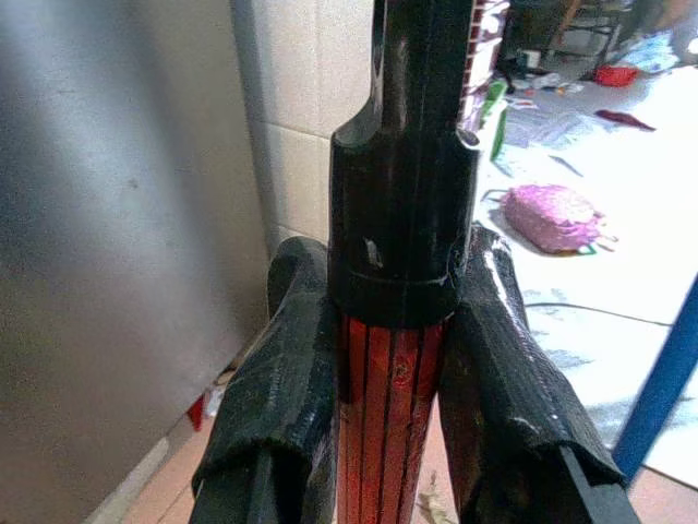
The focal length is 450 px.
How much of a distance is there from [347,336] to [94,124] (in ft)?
1.780

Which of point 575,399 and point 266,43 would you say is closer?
point 575,399

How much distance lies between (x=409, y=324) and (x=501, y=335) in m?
0.015

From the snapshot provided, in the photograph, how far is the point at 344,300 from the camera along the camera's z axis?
76mm

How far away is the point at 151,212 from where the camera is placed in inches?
24.19

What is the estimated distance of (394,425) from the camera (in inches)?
3.50

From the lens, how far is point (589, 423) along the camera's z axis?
0.197 ft

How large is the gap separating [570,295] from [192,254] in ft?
3.197

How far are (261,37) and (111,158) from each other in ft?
1.219

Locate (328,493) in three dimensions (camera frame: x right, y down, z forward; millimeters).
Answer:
(-4, 38, 72)

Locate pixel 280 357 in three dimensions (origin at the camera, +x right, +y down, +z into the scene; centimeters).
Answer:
(-1.1, 1.4, 6.6)

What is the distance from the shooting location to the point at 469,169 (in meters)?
0.064

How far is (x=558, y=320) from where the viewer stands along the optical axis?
111.4 centimetres

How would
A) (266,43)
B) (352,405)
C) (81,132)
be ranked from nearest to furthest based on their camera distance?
(352,405) → (81,132) → (266,43)

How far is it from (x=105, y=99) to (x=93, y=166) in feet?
0.255

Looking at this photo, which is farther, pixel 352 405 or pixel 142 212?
pixel 142 212

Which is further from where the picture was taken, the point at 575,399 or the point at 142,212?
the point at 142,212

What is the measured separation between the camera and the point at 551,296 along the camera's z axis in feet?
3.867

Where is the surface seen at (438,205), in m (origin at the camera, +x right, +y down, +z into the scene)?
(0.013, -0.008, 0.065)

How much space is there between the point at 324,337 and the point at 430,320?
18 millimetres

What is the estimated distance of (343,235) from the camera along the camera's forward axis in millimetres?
71

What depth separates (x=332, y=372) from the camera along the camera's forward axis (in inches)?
2.66

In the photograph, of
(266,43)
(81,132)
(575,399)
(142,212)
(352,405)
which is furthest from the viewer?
(266,43)
